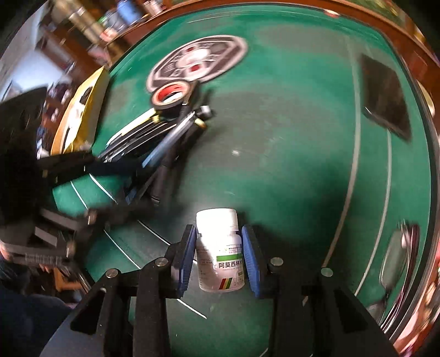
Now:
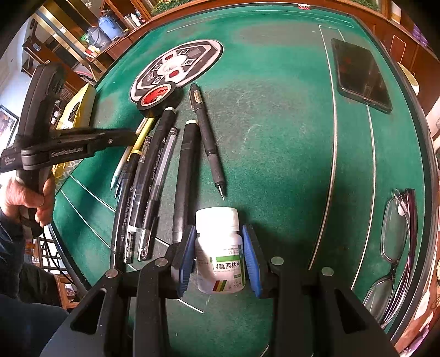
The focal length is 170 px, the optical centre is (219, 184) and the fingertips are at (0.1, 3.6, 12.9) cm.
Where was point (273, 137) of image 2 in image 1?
[293, 151]
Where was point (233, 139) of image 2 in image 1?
[252, 148]
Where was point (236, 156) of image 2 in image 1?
[253, 166]
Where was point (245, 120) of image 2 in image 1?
[266, 129]
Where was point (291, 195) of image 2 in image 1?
[305, 210]
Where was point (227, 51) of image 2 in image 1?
[251, 51]
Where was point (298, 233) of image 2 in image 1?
[307, 247]
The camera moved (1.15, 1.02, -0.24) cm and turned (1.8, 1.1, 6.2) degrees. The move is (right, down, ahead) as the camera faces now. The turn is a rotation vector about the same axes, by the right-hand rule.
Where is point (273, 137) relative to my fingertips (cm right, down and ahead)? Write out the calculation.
Same point in image 1: (293, 151)
Lens distortion: too large to triangulate
Estimated depth ≈ 14.4 cm
Right of the camera ≈ 5.0 cm
Down from the camera ≈ -4.3 cm
Offset = (right, down, depth) - fingertips = (5.0, -4.3, 14.4) - (0.1, 3.6, 12.9) = (4.9, -7.9, 1.5) cm
Between the fingers? no
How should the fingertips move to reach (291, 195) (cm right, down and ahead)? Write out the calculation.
Same point in image 1: (305, 210)
Lens distortion: too large to triangulate
Estimated depth ≈ 12.5 cm
Right of the camera ≈ 5.7 cm
Down from the camera ≈ 0.8 cm
Offset = (right, down, depth) - fingertips = (5.7, 0.8, 12.5) - (0.1, 3.6, 12.9) = (5.6, -2.8, -0.4) cm
Between the fingers? no
